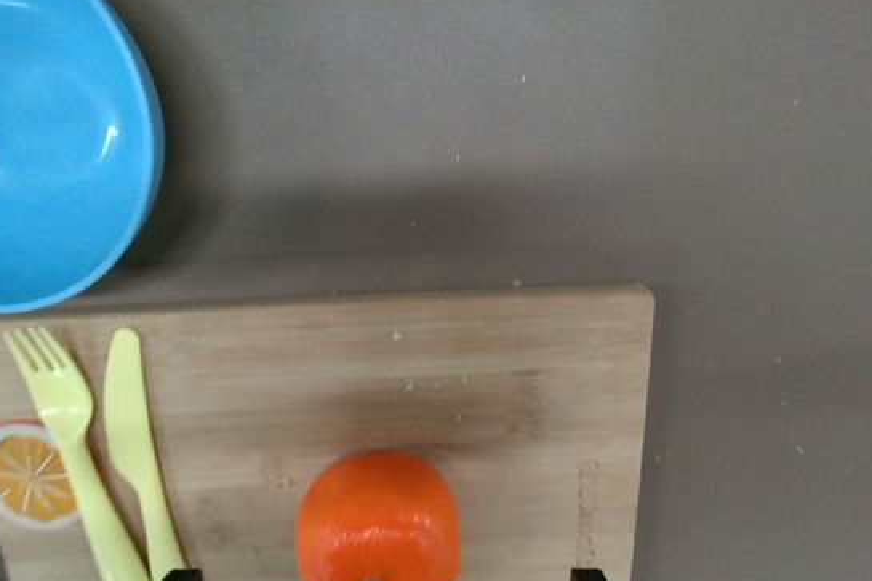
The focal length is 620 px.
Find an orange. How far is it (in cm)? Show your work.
Position in the image: (378, 540)
Endpoints: (296, 537), (460, 537)
Apparent span = 460 - 296 = 164 px
True span ≈ 7.0 cm
Depth = focal length * true span / apparent span = 620 * 7.0 / 164 = 26.5 cm
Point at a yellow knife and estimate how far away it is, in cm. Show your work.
Position in the image: (125, 404)
Endpoints: (112, 461), (156, 453)
Apparent span = sqrt((156 - 112)^2 + (461 - 453)^2) = 45 px
True span ≈ 2.2 cm
Depth = focal length * true span / apparent span = 620 * 2.2 / 45 = 30.3 cm
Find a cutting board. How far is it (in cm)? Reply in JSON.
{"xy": [512, 388], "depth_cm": 28.7}
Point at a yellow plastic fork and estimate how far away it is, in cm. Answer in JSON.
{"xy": [58, 388], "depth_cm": 27.7}
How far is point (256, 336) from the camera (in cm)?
27.7
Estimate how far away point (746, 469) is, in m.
0.321
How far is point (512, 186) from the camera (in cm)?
27.0
